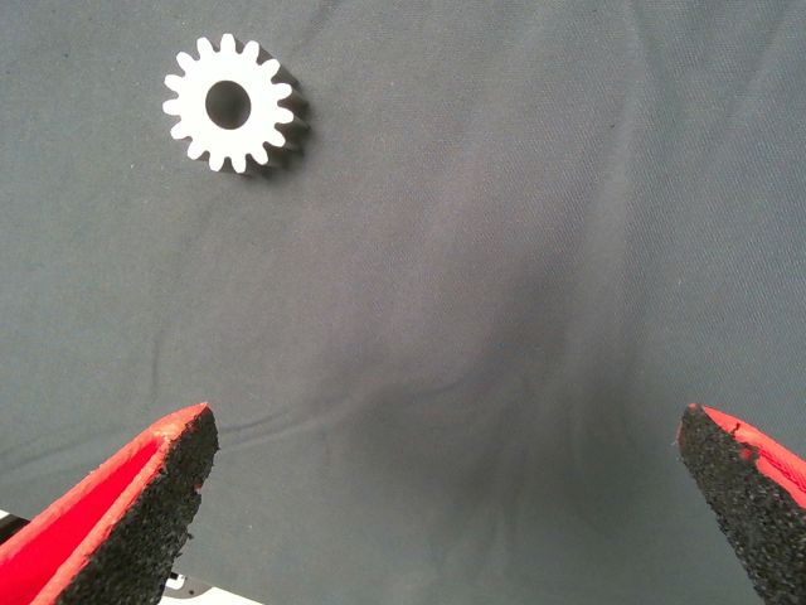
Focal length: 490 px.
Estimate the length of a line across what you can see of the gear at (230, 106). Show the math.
Physical span ~ 3.6 cm
Edge pixels: (188, 54), (266, 150)
Span in the image = sqrt((266 - 188)**2 + (150 - 54)**2) = 124 px
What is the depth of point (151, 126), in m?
0.176
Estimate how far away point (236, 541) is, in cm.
21.6
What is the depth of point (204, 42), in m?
0.147
